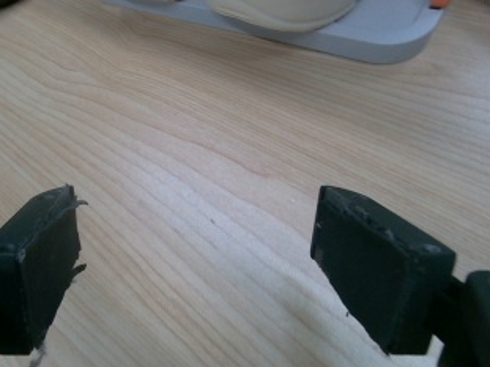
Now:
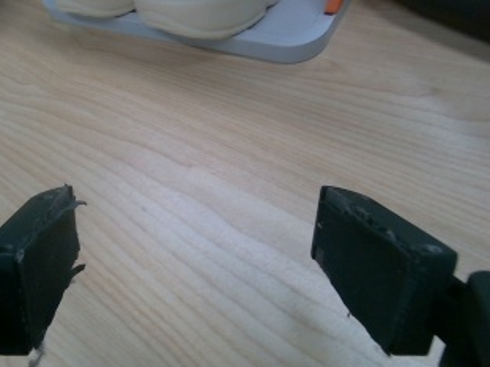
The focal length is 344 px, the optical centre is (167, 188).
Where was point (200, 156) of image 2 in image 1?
[278, 165]
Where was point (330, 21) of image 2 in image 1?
[436, 17]
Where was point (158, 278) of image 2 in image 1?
[232, 303]
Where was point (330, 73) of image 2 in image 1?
[431, 78]
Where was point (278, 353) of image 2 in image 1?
out of view
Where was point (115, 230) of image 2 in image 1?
[180, 243]
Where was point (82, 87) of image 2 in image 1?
[137, 77]
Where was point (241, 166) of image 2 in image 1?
[328, 180]
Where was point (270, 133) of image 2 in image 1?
[360, 143]
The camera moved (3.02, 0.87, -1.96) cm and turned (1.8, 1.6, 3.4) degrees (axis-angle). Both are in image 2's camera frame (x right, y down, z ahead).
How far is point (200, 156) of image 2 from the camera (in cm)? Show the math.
Same point in image 1: (278, 165)
Lens distortion: small
Corrected for the turn = (278, 165) rotated by (-1.8, -1.6, -3.4) degrees = (266, 170)
Disparity in x = 266 − 200 = 66 px
Pixels from centre = 266 − 167 = 99 px
Depth = (focal length × move right − pixels from centre × move ahead) ÷ disparity = (344 × 3.02 − 99 × (-1.96)) ÷ 66 = (1038.88 − (-194.04)) ÷ 66 = 1232.92 ÷ 66 = 18.7 cm
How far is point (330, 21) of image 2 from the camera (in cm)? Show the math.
Same point in image 1: (436, 17)
Lens distortion: small
Corrected for the turn = (436, 17) rotated by (-1.8, -1.6, -3.4) degrees = (407, 19)
Disparity in x = 407 − 330 = 77 px
Pixels from centre = 407 − 167 = 240 px
Depth = (focal length × move right − pixels from centre × move ahead) ÷ disparity = (344 × 3.02 − 240 × (-1.96)) ÷ 77 = (1038.88 − (-470.4)) ÷ 77 = 1509.28 ÷ 77 = 19.6 cm
